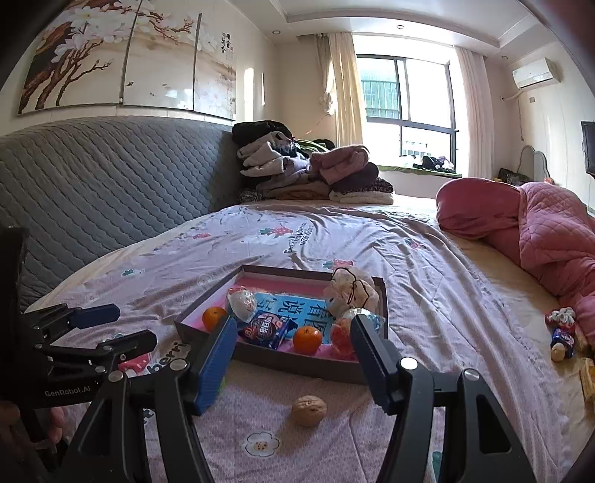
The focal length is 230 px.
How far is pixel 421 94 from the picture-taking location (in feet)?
7.98

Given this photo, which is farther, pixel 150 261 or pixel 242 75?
pixel 242 75

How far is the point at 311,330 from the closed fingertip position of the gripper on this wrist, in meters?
0.17

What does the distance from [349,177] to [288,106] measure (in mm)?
2005

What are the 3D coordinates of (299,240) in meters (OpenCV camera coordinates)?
(0.014, -0.057, 0.674)

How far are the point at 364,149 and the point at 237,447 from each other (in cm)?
140.2

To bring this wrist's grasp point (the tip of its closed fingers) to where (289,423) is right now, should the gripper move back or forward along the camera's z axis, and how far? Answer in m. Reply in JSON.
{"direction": "forward", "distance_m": 0.060}

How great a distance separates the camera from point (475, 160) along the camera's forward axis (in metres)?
1.96

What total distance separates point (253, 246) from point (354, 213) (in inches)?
19.35

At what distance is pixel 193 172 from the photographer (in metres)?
1.08

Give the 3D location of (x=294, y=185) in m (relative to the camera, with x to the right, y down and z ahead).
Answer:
(-0.004, -0.468, 1.389)

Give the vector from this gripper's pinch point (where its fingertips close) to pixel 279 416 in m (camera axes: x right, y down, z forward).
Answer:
(-0.017, 0.126, 0.068)

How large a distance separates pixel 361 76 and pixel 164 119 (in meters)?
3.23

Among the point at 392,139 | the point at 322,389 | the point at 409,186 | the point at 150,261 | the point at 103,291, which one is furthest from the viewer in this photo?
the point at 392,139

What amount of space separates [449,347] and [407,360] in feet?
0.85

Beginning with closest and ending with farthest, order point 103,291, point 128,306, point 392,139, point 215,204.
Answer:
point 128,306
point 103,291
point 215,204
point 392,139

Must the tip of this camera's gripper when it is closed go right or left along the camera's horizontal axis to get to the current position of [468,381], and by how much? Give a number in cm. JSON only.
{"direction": "right", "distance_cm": 6.3}

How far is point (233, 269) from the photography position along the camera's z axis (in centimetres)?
52.5

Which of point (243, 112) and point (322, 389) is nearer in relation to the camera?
point (322, 389)

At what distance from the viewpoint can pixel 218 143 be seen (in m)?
1.28

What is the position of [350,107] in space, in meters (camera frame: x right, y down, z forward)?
(0.644, -1.796, 2.195)

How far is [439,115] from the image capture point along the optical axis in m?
2.47

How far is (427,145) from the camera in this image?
275.8cm

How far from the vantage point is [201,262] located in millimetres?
568

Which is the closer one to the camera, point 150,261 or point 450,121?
point 150,261

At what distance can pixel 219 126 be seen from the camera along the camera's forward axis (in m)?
1.34

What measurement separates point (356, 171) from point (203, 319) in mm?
1176
